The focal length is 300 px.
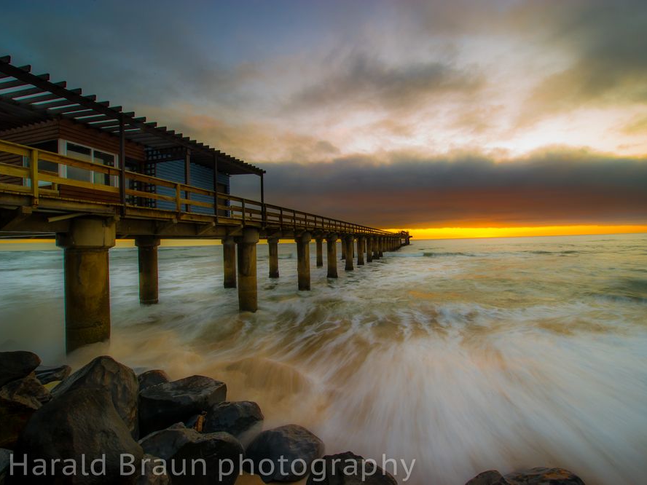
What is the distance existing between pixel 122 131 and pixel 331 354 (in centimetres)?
799

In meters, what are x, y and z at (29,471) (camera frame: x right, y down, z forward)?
(-2.39, 1.87, 2.54)

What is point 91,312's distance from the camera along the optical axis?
21.6 ft

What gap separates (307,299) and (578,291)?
1726cm

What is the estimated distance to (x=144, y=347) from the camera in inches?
341

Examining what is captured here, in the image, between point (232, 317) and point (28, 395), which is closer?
point (28, 395)

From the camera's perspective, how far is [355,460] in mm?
3326

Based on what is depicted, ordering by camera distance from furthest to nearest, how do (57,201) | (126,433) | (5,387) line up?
(57,201), (5,387), (126,433)

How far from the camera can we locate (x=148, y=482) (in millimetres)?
2862

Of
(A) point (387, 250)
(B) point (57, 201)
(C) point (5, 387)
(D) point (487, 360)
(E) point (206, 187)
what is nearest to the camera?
(C) point (5, 387)

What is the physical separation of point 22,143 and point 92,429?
11.9 m

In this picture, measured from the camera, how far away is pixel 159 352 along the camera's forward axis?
27.1ft

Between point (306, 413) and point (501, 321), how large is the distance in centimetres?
985

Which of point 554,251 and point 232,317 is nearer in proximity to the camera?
point 232,317

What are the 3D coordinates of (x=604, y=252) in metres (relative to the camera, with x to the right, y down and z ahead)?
(57.67, 2.03, 57.68)

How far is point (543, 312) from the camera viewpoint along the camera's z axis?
43.3 feet

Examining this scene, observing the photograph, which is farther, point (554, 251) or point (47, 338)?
point (554, 251)

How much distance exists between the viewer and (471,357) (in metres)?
7.98

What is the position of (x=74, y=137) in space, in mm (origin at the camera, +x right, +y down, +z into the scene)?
(-8117, -3450, 10144)

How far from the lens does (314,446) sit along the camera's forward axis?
402 centimetres

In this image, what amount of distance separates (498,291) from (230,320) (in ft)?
53.4

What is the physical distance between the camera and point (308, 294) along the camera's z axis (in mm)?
16908

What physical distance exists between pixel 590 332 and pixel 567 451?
8156mm
